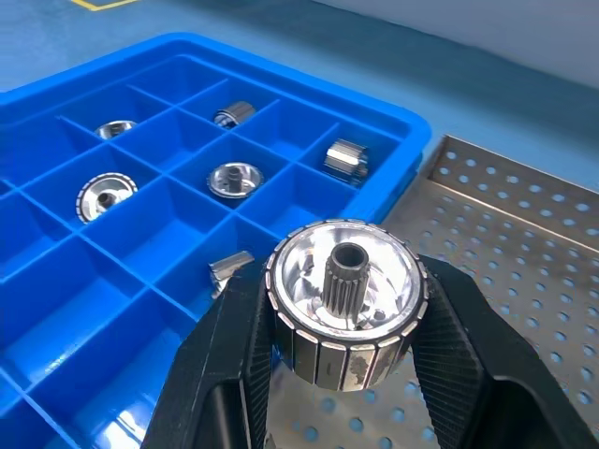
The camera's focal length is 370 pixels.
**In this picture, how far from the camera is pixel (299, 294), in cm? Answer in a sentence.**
Measured from the camera, pixel (299, 294) is 8.1 centimeters away.

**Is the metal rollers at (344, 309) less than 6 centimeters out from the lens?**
No

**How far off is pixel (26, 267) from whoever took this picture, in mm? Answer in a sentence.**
From the lens, pixel (26, 267) is about 166 millimeters away.

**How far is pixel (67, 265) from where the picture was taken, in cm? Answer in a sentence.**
The distance between the lens and pixel (67, 265) is 18.4 centimeters.

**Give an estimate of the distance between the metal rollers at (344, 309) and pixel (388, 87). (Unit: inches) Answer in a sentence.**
The straight-line distance between the metal rollers at (344, 309) and pixel (388, 87) is 14.4 inches.

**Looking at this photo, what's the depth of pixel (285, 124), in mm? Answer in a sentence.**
Pixel (285, 124) has a depth from the camera of 286 millimeters.

